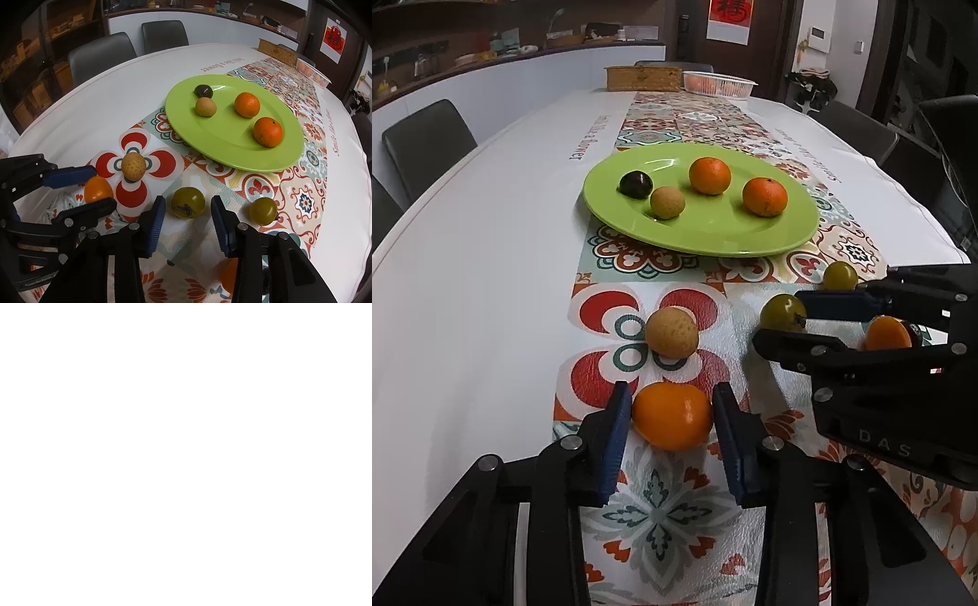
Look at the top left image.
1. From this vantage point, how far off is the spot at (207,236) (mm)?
115 mm
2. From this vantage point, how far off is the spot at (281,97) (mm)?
265 mm
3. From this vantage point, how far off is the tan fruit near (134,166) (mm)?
127 mm
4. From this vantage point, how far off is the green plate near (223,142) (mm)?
160 mm
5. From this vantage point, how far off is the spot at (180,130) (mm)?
154 mm
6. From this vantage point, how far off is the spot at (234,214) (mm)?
91 mm
